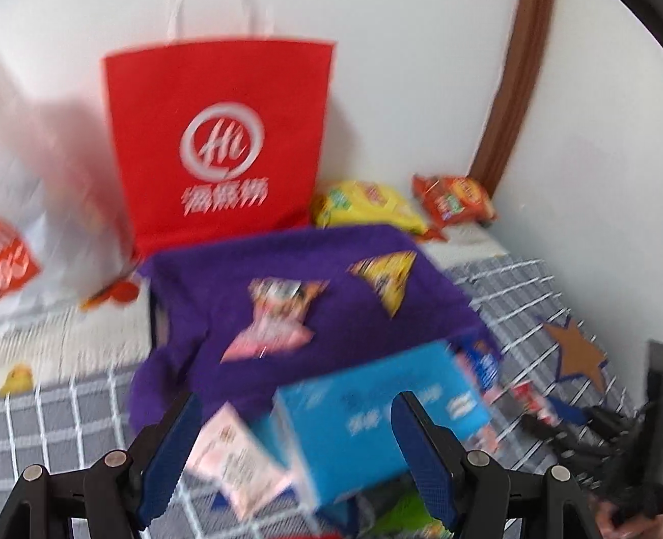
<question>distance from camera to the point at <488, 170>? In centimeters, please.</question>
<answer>64.3 centimeters</answer>
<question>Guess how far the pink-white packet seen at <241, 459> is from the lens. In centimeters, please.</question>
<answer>17.9 centimeters</answer>
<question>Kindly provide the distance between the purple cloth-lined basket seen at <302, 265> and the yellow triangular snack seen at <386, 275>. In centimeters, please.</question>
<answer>10.7 centimeters</answer>
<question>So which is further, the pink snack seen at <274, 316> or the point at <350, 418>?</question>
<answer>The pink snack seen at <274, 316></answer>
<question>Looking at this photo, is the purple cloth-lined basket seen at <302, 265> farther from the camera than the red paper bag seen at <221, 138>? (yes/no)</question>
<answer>Yes</answer>
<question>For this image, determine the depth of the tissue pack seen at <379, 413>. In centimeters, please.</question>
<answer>19.7 centimeters</answer>
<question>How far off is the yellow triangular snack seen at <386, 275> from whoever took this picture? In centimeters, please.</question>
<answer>34.5 centimeters</answer>
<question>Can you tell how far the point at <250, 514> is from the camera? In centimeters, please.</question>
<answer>16.9 centimeters</answer>
